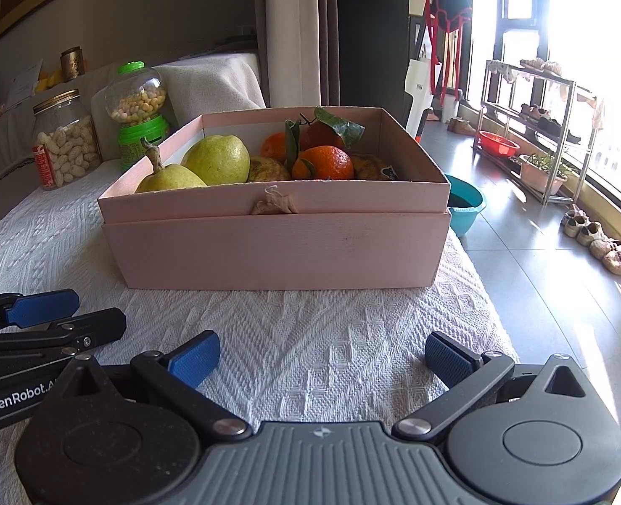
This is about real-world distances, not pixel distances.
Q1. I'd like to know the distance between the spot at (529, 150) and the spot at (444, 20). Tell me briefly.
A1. Just about 1388 millimetres.

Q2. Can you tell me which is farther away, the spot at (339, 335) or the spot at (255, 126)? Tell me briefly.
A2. Looks like the spot at (255, 126).

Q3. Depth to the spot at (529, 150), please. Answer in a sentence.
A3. It's roughly 1861 millimetres from the lens.

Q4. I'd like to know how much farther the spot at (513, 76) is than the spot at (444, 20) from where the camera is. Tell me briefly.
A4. Roughly 563 millimetres.

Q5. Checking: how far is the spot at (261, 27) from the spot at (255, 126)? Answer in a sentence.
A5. I'd say 354 millimetres.

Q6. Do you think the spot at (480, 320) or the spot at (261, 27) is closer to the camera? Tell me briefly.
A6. the spot at (480, 320)

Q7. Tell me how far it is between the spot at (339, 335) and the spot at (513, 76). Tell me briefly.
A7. Straight line: 2335 millimetres.

